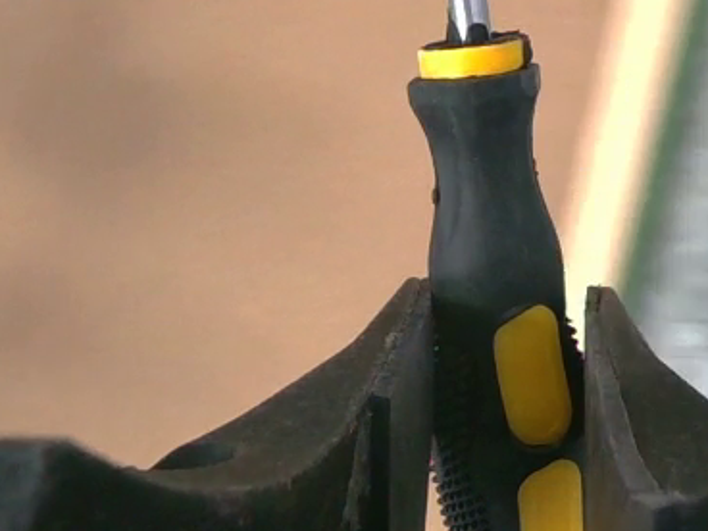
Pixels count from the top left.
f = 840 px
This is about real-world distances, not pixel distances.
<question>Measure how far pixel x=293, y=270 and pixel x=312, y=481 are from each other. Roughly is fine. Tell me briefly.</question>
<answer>approx 22 centimeters</answer>
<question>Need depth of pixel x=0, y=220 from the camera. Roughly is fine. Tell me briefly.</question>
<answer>Its depth is about 37 centimeters.</answer>
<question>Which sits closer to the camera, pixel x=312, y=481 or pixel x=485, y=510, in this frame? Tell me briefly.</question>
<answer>I'd say pixel x=312, y=481.</answer>
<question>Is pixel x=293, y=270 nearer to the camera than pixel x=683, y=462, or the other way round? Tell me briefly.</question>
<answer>Going with pixel x=683, y=462.</answer>
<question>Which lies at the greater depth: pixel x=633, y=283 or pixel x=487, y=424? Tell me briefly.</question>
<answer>Pixel x=633, y=283 is the more distant one.</answer>
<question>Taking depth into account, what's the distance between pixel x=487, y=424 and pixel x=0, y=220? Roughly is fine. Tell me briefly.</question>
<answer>It comes to 29 centimeters.</answer>
